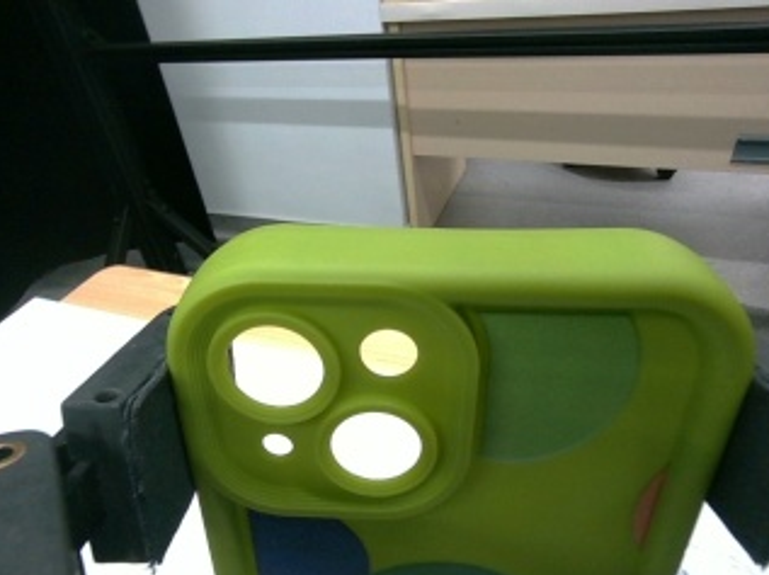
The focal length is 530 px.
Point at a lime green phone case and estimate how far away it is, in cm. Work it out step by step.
Position in the image: (488, 450)
Endpoints: (180, 403), (738, 403)
Size in pixels = 738 - 180 = 558 px
True size ≈ 8.0 cm
Depth = focal length × true size / size in pixels = 530 × 8.0 / 558 = 7.6 cm
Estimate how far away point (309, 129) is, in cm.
153.2
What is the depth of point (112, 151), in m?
1.412
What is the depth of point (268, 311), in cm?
7.3
